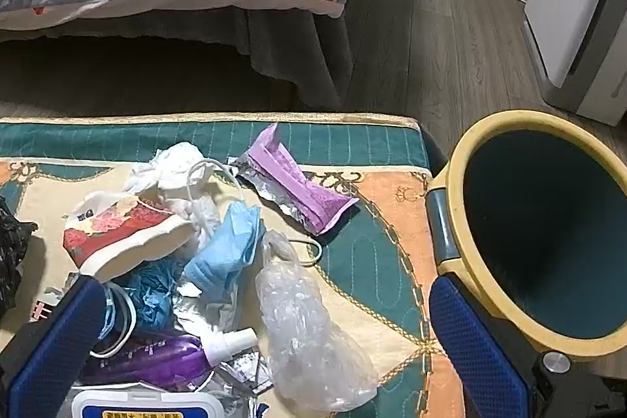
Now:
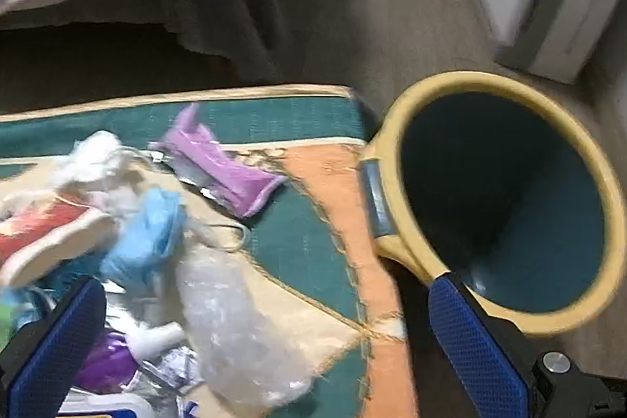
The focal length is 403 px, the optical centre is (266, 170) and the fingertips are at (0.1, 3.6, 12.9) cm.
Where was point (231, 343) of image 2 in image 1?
[309, 349]
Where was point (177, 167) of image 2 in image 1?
[258, 183]
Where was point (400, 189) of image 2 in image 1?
[463, 216]
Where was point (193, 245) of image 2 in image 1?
[270, 257]
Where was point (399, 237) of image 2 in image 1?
[462, 260]
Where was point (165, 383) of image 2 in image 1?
[240, 384]
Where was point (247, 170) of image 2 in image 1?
[324, 191]
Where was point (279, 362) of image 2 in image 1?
[345, 372]
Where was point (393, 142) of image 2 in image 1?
[459, 173]
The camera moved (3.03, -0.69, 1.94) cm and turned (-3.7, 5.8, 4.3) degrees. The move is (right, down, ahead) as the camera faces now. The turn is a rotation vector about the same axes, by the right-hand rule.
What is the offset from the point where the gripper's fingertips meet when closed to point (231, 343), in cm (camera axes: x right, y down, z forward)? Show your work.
Match in image 1: (309, 349)
Lens distortion: too large to triangulate
Depth ~ 21.5 cm
Right of the camera ~ -2.0 cm
Down from the camera ~ 9.9 cm
Offset = (right, down, depth) - fingertips = (-2.0, 9.9, 21.5) - (0.1, 3.6, 12.9) = (-2.1, 6.3, 8.6) cm
Would closing now pinch that exact spot? no
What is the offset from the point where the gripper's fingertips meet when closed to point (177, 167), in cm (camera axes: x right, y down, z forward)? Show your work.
Match in image 1: (258, 183)
Lens distortion: small
With the camera's turn undone = (258, 183) rotated by (3.7, -5.8, -4.3) degrees = (217, 159)
Shift in x = 217 - 177 = 40 px
Pixels from centre = 217 - 266 = -49 px
Depth = (focal length * move right - pixels from centre * move ahead) / shift = (403 * 3.03 - (-49) * 1.94) / 40 = (1221.09 - (-95.06)) / 40 = 1316.15 / 40 = 32.9 cm
Right of the camera = (x - centre x) * depth / focal length = (177 - 266) * 32.9 / 403 = -7.3 cm
Down from the camera = (y - centre y) * depth / focal length = (167 - 170) * 32.9 / 403 = -0.2 cm
Offset = (right, down, depth) - fingertips = (-7.3, -0.2, 32.9) - (0.1, 3.6, 12.9) = (-7.4, -3.8, 20.0) cm
Would closing now pinch that exact spot? no
